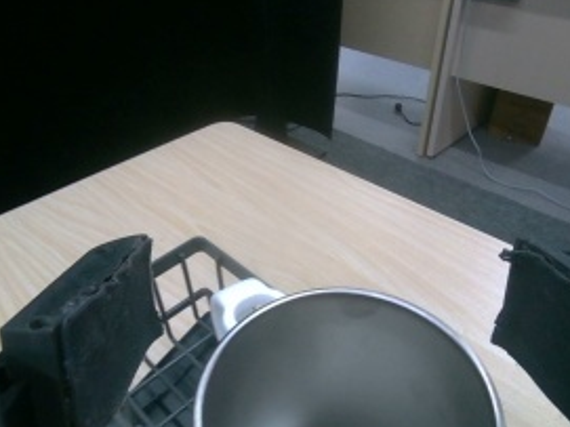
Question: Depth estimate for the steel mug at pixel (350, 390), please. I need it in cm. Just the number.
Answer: 17.9

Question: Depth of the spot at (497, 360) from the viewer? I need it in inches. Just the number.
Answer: 12.3

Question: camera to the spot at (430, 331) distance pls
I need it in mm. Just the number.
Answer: 152

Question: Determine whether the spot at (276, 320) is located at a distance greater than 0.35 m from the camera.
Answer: nope

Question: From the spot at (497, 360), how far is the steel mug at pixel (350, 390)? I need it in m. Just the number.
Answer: 0.183

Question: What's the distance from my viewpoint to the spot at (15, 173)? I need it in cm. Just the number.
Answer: 89.8

